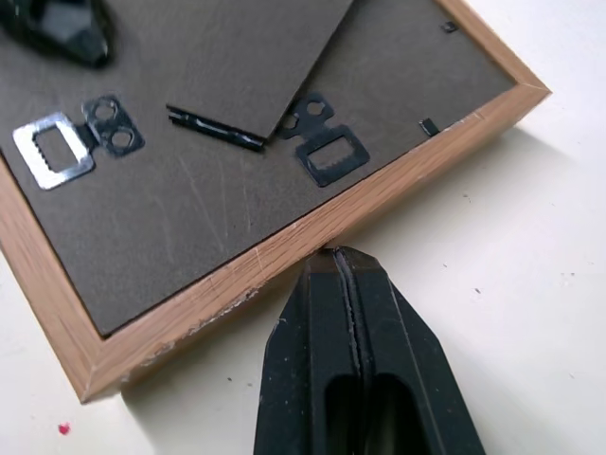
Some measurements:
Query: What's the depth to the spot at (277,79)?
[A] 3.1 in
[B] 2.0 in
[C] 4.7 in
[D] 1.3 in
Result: [C]
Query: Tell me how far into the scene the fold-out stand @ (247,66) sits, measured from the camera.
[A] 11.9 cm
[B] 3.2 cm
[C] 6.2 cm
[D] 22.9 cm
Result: [A]
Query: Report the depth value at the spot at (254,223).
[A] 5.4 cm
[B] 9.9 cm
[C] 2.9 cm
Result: [B]
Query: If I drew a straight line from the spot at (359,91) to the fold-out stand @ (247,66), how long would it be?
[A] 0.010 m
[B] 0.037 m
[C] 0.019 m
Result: [B]
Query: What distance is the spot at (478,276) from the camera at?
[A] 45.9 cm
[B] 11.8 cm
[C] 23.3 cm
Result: [B]
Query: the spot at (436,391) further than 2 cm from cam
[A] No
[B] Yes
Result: [B]
